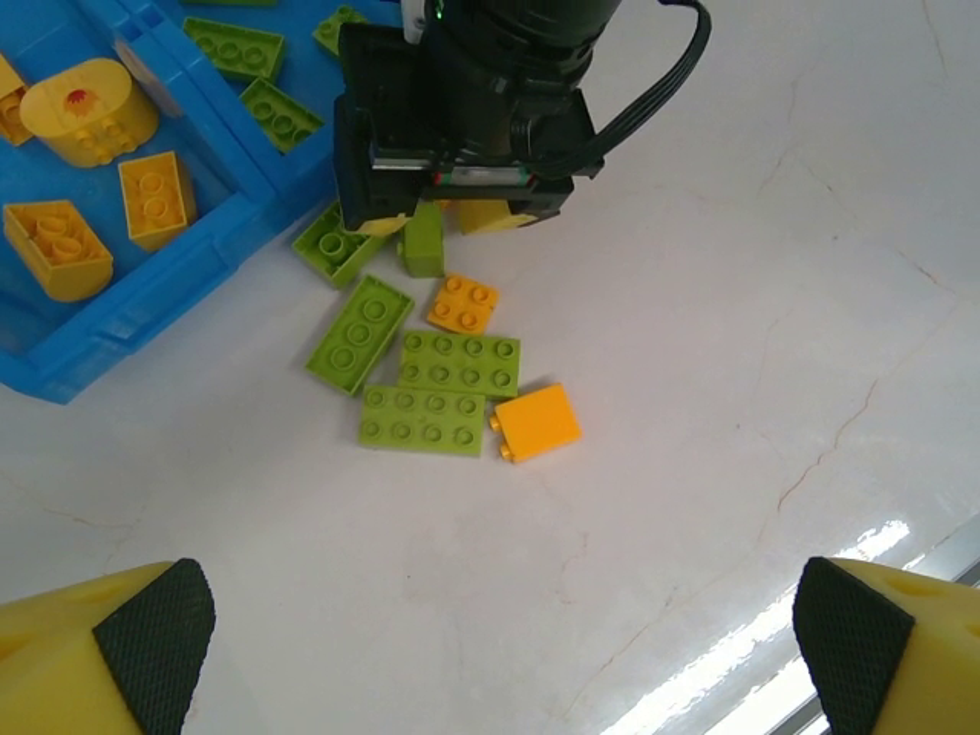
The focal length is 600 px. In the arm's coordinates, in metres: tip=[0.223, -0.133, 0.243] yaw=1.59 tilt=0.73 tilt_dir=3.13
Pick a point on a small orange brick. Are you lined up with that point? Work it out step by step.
Small orange brick: at (464, 305)
Going straight down, the gripper lands at: (489, 555)
Offset right in the picture ≈ -0.013 m
Offset up in the picture ≈ 0.134 m
Picture right, in the arm's axes = (cos(yaw), sin(yaw)) = (cos(1.59), sin(1.59)) = (-0.019, 1.000)
Picture up, in the arm's axes = (-sin(yaw), cos(yaw)) = (-1.000, -0.019)
Move = offset right × picture right + offset up × picture up = -0.013 × (-0.019, 1.000) + 0.134 × (-1.000, -0.019) = (-0.134, -0.016) m
Target = tip + move = (0.223, -0.133) + (-0.134, -0.016) = (0.089, -0.149) m
Distance to move = √((-0.134)² + (-0.016)²) = 0.135 m
Lined up (within 0.02 m)? 0.135 ≥ 0.02, so no
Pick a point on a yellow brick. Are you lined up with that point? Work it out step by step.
Yellow brick: at (539, 421)
Going straight down, the gripper lands at: (489, 555)
Offset right in the picture ≈ 0.026 m
Offset up in the picture ≈ 0.068 m
Picture right, in the arm's axes = (cos(yaw), sin(yaw)) = (cos(1.59), sin(1.59)) = (-0.019, 1.000)
Picture up, in the arm's axes = (-sin(yaw), cos(yaw)) = (-1.000, -0.019)
Move = offset right × picture right + offset up × picture up = 0.026 × (-0.019, 1.000) + 0.068 × (-1.000, -0.019) = (-0.068, 0.025) m
Target = tip + move = (0.223, -0.133) + (-0.068, 0.025) = (0.155, -0.108) m
Distance to move = √((-0.068)² + 0.025²) = 0.072 m
Lined up (within 0.02 m)? 0.072 ≥ 0.02, so no
